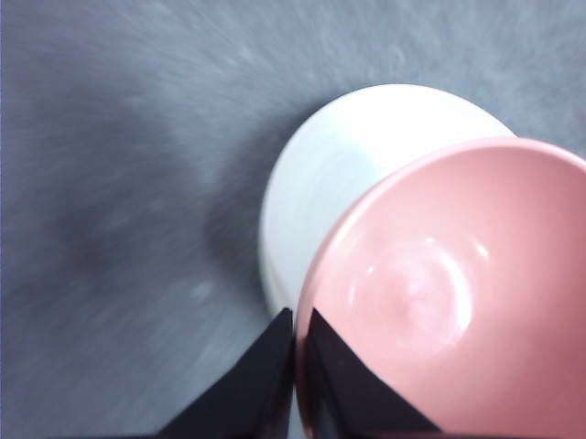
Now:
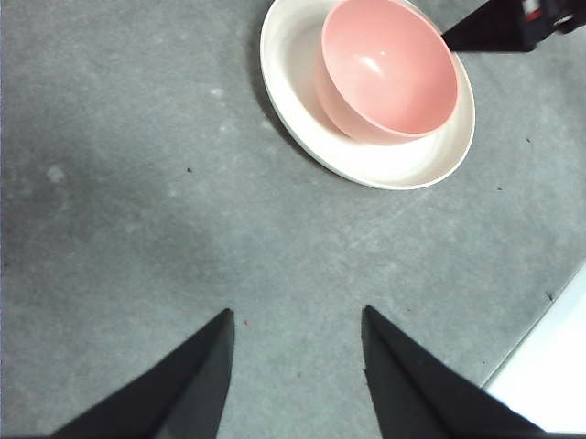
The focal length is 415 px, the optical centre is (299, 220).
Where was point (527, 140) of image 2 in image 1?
out of view
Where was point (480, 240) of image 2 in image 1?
out of view
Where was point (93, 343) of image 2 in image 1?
out of view
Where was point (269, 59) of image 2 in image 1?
[272, 241]
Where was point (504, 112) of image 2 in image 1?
out of view
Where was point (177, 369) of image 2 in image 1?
on the gripper
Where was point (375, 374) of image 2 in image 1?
on the gripper
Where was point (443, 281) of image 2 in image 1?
out of view
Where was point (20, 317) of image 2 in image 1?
out of view
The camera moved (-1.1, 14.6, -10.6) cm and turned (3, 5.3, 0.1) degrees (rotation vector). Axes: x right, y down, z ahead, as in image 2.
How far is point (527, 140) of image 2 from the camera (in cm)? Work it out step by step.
Match in image 1: out of view, so can't triangulate
Estimated depth ≈ 43.6 cm
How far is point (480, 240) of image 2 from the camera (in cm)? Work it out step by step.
Match in image 1: out of view, so can't triangulate
Estimated depth ≈ 36.8 cm
